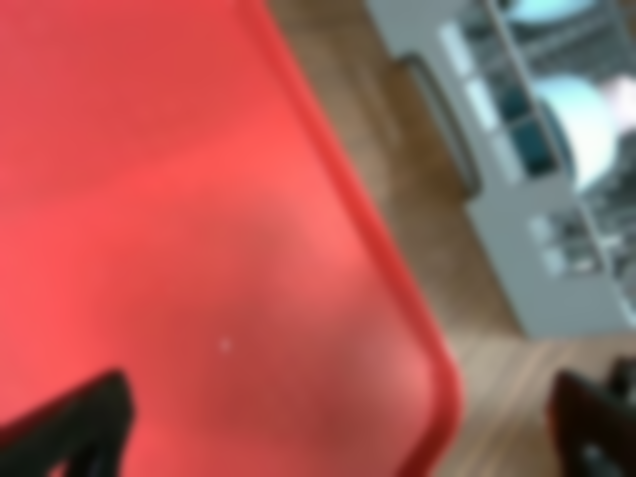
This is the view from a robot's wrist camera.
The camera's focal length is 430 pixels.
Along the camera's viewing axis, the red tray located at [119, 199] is 246 mm out.
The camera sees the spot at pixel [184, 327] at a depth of 251 mm.
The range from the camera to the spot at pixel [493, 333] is 405 mm.
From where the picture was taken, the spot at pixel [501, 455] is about 377 mm away.
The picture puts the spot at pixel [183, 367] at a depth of 246 mm.
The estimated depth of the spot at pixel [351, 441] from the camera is 292 mm.
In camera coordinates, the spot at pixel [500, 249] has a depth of 408 mm.
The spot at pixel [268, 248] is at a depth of 289 mm.
